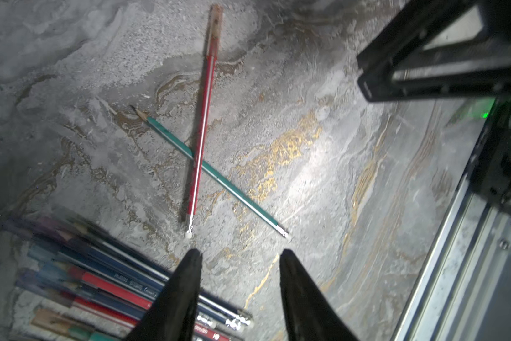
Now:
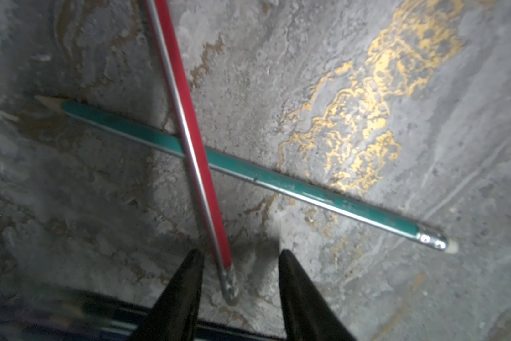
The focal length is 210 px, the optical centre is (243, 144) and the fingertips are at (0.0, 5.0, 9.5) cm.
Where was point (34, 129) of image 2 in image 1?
[121, 121]
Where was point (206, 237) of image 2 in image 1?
[182, 203]
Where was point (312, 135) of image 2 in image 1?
[245, 168]
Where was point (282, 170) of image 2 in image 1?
[228, 180]
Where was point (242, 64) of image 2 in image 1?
[226, 131]
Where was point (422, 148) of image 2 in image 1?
[284, 188]
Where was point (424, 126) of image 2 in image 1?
[286, 179]
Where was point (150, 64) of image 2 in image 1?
[190, 117]
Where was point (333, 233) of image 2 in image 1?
[243, 220]
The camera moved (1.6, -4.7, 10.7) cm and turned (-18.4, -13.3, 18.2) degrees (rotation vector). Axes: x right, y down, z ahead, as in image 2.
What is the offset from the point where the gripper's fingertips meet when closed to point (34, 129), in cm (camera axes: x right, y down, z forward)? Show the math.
In image 1: (121, 121)
Lens distortion: small
Without the rotation = (121, 121) rotated by (18.4, 13.3, -18.2) degrees = (163, 87)
Disparity in x = 163 - 34 = 129 px
Pixels from centre = 163 - 243 = -80 px
Depth = (focal length * move right - pixels from centre * move ahead) / disparity = (210 * 1.6 - (-80) * 10.7) / 129 = (336 - (-856)) / 129 = 1192 / 129 = 9.2 cm
Right of the camera = (x - centre x) * depth / focal length = (34 - 243) * 9.2 / 210 = -9.2 cm
Down from the camera = (y - centre y) * depth / focal length = (129 - 144) * 9.2 / 210 = -0.7 cm
Offset = (right, down, depth) - fingertips = (-9.2, -0.7, 9.2) - (0.0, 5.0, 9.5) = (-9.2, -5.7, -0.3) cm
If I closed now, would that point be between the fingertips? no
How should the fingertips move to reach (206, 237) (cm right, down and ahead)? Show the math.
In image 1: (182, 203)
Lens distortion: small
Without the rotation = (182, 203) rotated by (18.4, 13.3, -18.2) degrees = (243, 141)
Disparity in y = 141 - 237 = -96 px
Pixels from centre = 141 - 144 = -3 px
Depth = (focal length * move down - pixels from centre * move ahead) / disparity = (210 * (-4.7) - (-3) * 10.7) / (-96) = (-987 - (-32.1)) / (-96) = -954.9 / (-96) = 9.9 cm
Right of the camera ~ -1.7 cm
Down from the camera ~ 4.1 cm
Offset = (right, down, depth) - fingertips = (-1.7, 4.1, 9.9) - (0.0, 5.0, 9.5) = (-1.7, -0.9, 0.4) cm
If I closed now, would that point be between the fingertips? maybe
